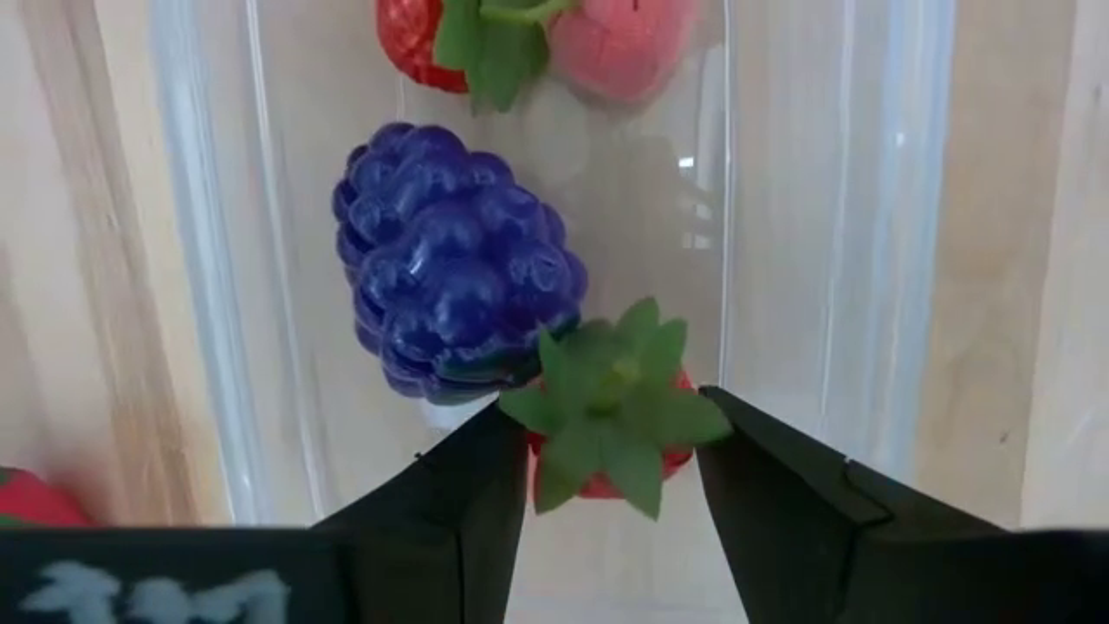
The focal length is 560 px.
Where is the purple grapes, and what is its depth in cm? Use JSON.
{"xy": [454, 269], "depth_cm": 10.1}
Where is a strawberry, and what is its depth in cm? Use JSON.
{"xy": [609, 416], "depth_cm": 9.3}
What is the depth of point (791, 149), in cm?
13.3
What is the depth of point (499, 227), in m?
0.104
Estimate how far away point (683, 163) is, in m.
0.136
